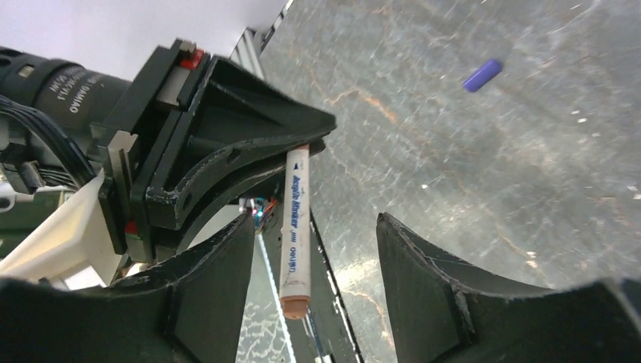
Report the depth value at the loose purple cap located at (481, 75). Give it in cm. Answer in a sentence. From where the picture was taken, the loose purple cap located at (481, 75) is about 27.9 centimeters away.
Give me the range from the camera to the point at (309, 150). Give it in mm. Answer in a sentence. The distance between the lens and the point at (309, 150) is 198 millimeters.
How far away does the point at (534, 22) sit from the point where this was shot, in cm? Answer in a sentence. The camera sees the point at (534, 22) at a depth of 25.8 centimeters.
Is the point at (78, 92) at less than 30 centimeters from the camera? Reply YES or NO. YES
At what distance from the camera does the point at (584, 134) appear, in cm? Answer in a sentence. The distance between the lens and the point at (584, 134) is 23.0 centimeters.
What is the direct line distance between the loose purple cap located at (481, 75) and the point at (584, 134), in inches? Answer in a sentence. The loose purple cap located at (481, 75) and the point at (584, 134) sit about 3.6 inches from each other.
